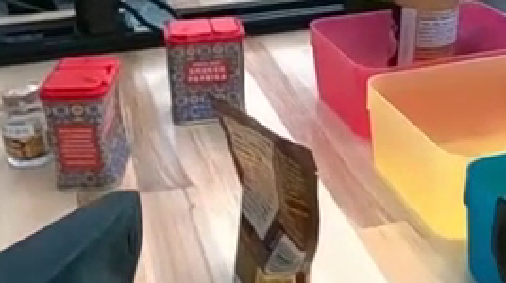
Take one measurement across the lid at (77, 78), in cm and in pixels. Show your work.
True size ≈ 4.8 cm
Opposite edges: (48, 78), (116, 78)
Size in pixels = 116 - 48 = 68 px
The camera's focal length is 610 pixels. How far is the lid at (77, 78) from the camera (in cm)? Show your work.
Distance from the camera = focal length · true size / size in pixels = 610 · 4.8 / 68 = 43.1 cm
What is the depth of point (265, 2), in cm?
85.4
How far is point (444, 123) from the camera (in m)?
0.510
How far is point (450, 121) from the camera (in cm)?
51.1
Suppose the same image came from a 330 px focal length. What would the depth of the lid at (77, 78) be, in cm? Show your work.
Distance from the camera = focal length · true size / size in pixels = 330 · 4.8 / 68 = 23.3 cm
